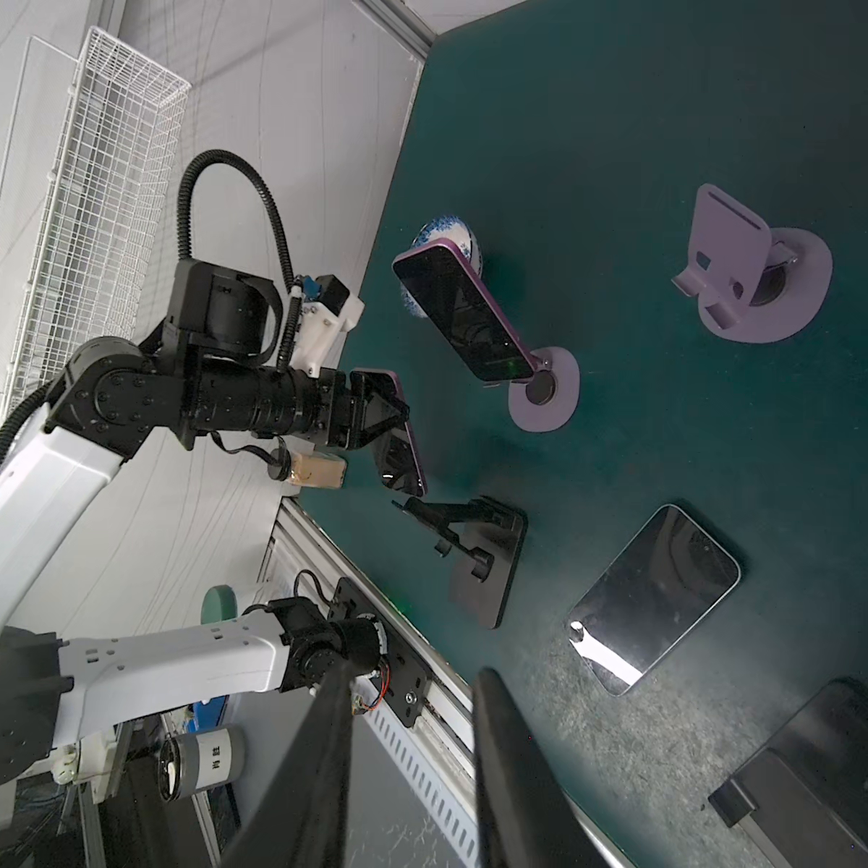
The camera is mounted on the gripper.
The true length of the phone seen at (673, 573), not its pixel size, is 14 centimetres.
